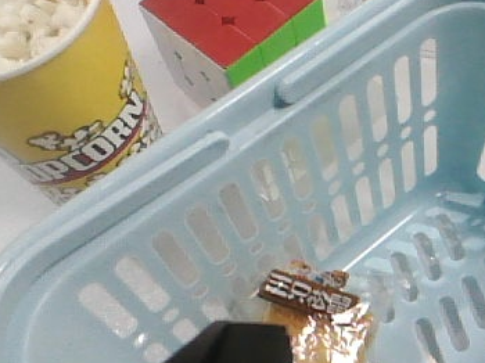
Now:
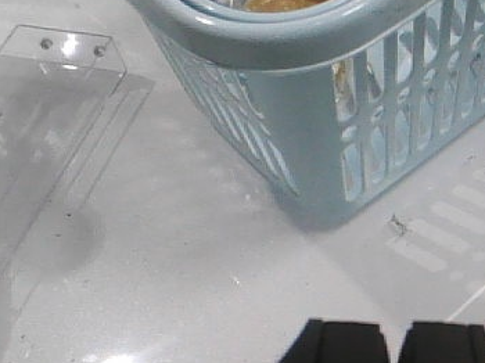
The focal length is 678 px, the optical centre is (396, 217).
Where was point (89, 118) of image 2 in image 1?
out of view
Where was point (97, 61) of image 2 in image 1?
hidden
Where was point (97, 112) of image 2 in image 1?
out of view
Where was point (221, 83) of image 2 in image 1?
out of view
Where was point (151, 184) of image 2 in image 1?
out of view
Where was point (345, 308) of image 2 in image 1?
out of view
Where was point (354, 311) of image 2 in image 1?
out of view
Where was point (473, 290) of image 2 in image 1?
out of view
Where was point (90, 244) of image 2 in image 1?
out of view
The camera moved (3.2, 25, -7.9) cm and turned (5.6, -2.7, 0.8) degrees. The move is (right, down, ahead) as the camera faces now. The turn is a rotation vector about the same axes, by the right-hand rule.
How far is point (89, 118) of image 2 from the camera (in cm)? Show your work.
Same point in image 1: out of view, so can't triangulate
Depth by eye ≈ 49.3 cm
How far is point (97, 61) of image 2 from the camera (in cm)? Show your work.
Same point in image 1: hidden, so can't triangulate
Depth by eye ≈ 52.4 cm
